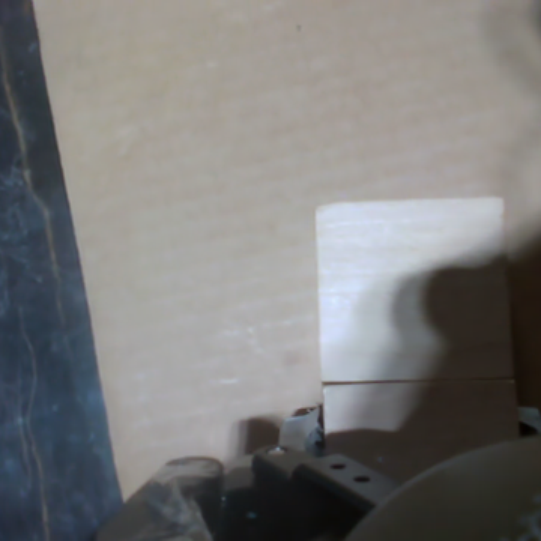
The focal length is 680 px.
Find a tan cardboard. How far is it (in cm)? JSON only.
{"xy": [205, 179], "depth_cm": 23.8}
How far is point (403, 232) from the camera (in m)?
0.17
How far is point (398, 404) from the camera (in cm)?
17.3
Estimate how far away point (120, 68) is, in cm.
24.4
